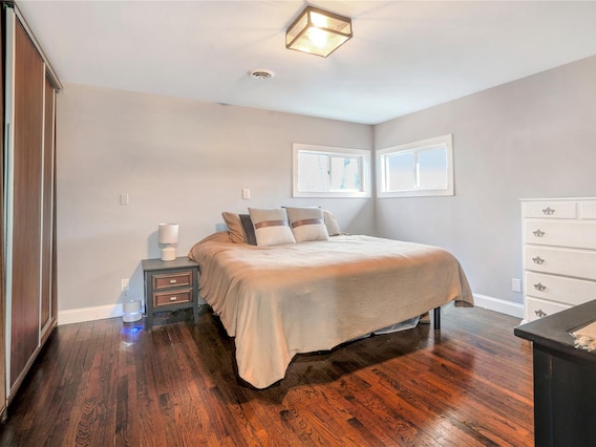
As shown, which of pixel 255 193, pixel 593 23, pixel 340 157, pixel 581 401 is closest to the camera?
pixel 581 401

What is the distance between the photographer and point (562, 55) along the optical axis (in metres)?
2.54

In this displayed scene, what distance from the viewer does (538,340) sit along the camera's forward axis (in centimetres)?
71

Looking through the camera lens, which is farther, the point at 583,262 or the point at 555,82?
the point at 555,82

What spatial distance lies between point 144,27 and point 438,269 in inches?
107

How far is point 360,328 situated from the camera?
2.13 m

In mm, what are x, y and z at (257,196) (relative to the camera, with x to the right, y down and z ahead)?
(-492, -326, 3860)

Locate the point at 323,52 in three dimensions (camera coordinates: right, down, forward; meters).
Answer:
(0.18, -1.23, 2.28)

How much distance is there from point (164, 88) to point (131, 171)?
2.91 ft

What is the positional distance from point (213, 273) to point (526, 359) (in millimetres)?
2350

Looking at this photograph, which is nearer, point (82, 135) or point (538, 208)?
point (538, 208)

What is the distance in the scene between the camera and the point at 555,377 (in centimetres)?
69

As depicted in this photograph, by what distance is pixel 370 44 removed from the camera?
234cm

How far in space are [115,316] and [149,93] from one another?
227 centimetres

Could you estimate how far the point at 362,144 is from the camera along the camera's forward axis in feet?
15.3

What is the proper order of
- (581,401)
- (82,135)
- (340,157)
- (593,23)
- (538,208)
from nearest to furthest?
(581,401) < (593,23) < (538,208) < (82,135) < (340,157)

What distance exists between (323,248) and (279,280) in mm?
1041

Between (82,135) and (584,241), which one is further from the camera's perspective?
(82,135)

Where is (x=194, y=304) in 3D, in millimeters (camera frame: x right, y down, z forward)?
(-976, 767, 2991)

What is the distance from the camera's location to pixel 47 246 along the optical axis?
8.29ft

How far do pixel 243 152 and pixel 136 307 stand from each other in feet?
6.62

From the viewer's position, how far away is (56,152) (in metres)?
2.90

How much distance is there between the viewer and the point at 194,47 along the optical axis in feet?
7.67
